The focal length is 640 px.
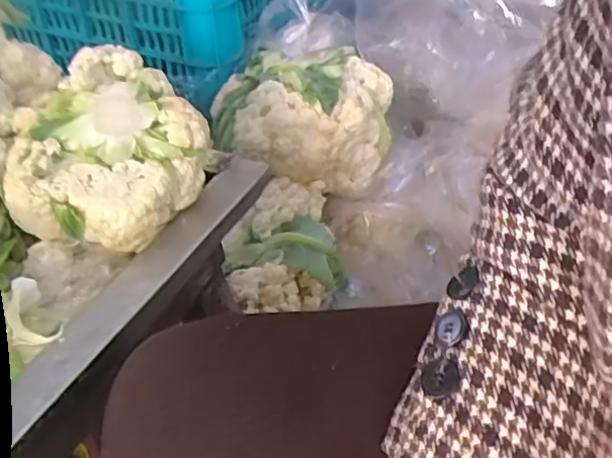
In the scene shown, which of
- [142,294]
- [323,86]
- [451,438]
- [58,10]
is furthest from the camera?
[58,10]

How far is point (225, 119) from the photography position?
80.9 centimetres

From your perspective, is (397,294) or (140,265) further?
(397,294)

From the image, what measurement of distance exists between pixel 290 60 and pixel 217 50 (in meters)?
0.16

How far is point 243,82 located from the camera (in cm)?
83.6

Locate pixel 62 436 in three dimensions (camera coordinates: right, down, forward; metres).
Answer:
(-0.196, 0.167, 0.515)

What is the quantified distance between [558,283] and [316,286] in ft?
1.45

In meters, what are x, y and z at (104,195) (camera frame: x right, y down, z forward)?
(-0.135, -0.022, 0.432)

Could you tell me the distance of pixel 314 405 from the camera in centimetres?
30.7

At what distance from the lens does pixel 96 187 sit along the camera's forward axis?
1.417 feet

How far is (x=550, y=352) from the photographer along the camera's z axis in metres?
0.27

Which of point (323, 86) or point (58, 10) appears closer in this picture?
point (323, 86)

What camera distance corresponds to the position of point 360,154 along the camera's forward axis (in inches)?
31.14

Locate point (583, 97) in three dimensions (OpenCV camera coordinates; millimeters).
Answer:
(103, -49, 238)

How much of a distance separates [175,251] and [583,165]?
28.8cm

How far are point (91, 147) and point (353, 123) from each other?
14.65 inches

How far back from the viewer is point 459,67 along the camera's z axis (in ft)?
2.79

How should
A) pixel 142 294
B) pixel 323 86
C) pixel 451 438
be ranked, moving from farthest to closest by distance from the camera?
pixel 323 86
pixel 142 294
pixel 451 438

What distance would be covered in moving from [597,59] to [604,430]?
148 mm

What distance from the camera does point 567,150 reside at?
0.26 m

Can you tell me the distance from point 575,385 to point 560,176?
0.09m

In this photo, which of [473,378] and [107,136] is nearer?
[473,378]

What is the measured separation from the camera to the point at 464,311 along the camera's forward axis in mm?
293
